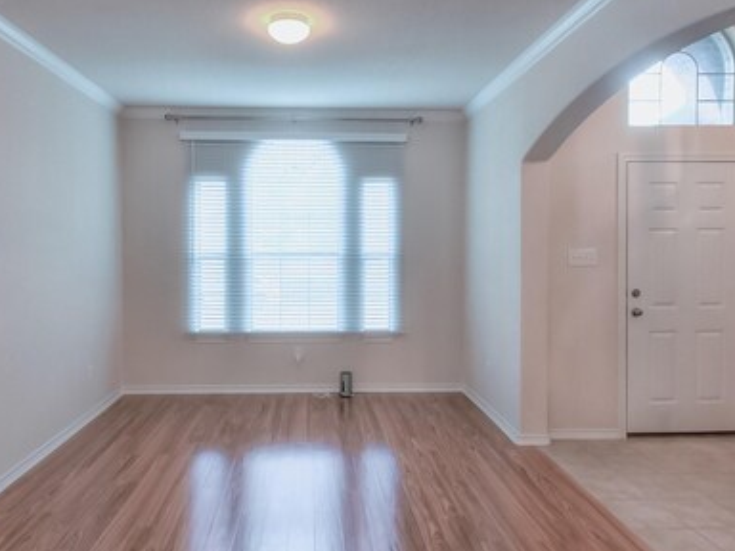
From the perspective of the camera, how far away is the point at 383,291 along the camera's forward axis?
16.5 ft

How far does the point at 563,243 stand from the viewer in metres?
3.92

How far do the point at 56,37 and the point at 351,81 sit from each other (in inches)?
79.7

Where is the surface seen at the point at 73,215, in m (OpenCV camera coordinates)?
(-2.25, -0.46, 3.83)

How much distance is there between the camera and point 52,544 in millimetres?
2384

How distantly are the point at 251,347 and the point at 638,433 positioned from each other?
3.32 m

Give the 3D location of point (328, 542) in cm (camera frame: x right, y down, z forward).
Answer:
(-19, 126, 247)

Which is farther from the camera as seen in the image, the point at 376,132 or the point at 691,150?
the point at 376,132

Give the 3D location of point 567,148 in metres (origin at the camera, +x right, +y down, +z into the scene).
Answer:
(1.47, -0.95, 3.90)

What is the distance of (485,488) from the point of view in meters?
3.07

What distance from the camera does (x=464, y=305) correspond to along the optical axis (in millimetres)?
5098

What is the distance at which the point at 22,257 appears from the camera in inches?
123

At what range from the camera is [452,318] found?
16.8 feet

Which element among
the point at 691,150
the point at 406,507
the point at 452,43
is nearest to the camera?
the point at 406,507

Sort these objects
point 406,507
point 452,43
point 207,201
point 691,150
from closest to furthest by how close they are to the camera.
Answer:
1. point 406,507
2. point 452,43
3. point 691,150
4. point 207,201

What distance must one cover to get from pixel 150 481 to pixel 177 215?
8.48 feet

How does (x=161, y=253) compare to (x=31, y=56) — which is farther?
(x=161, y=253)

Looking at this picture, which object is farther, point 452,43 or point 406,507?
point 452,43

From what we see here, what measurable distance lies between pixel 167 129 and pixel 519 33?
10.7 feet

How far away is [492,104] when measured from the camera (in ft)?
14.1

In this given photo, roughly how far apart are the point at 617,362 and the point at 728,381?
2.79 ft

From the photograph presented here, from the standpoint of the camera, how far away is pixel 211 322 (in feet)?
16.0

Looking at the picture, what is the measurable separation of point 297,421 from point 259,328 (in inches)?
43.9
